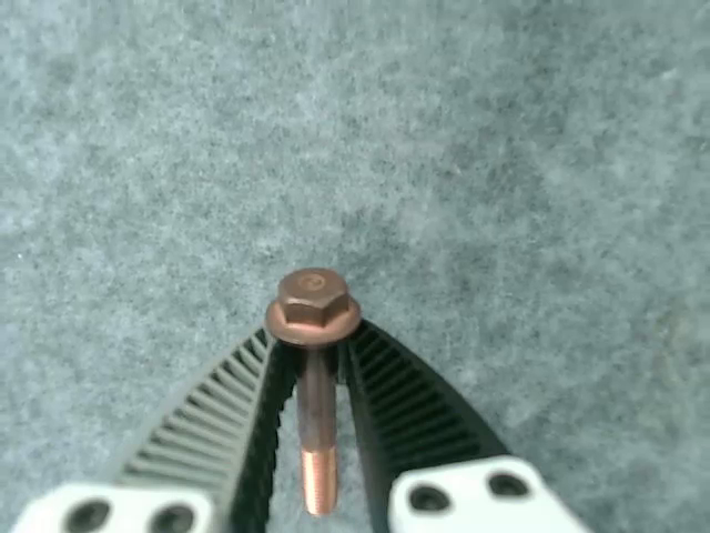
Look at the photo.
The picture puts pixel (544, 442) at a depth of 5 in.
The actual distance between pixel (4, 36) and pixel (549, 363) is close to 6 in.
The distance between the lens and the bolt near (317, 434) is 5 in.
